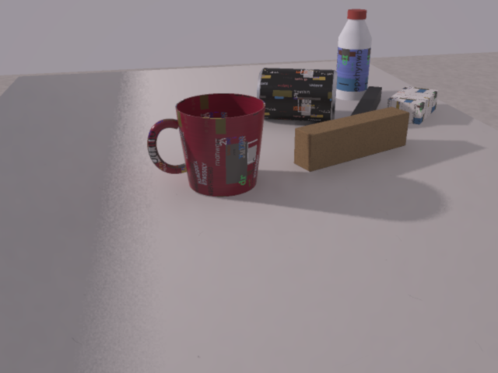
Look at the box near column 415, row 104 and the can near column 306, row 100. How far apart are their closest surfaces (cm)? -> 7
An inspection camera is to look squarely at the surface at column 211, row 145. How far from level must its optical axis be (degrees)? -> 6
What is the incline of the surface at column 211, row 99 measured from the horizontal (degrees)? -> 86
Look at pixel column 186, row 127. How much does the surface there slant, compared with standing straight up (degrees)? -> 5
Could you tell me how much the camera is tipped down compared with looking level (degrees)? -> 25
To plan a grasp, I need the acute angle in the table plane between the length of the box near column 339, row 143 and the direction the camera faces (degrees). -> 58
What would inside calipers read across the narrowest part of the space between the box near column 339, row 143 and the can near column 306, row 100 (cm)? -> 7
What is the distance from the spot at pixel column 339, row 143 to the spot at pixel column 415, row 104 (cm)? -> 20
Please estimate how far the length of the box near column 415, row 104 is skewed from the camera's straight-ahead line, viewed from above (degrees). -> 33
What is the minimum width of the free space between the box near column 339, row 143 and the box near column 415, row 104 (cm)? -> 8
